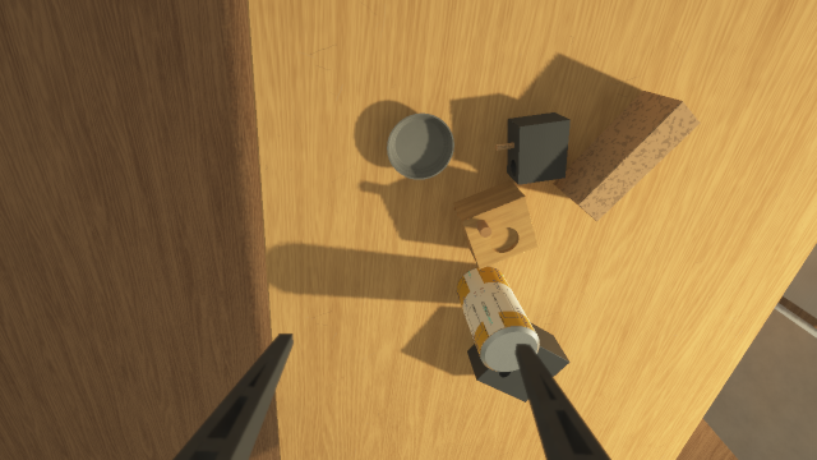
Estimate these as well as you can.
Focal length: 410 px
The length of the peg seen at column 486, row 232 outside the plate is 1.8 centimetres.
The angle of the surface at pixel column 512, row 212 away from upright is 90°.
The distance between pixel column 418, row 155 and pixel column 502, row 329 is 20.5 centimetres.
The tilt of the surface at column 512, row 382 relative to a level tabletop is 1°.
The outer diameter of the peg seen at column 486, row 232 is 1.2 centimetres.
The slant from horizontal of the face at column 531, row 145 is 0°.
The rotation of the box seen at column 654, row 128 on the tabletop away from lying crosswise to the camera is 51°.
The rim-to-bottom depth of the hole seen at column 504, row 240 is 0.6 centimetres.
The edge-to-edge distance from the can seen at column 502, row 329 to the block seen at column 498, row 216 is 2.8 centimetres.
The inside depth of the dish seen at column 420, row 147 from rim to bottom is 1.3 centimetres.
